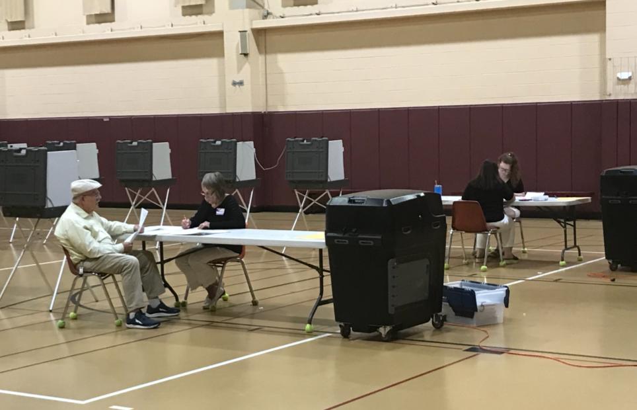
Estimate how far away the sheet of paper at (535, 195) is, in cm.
1022.3
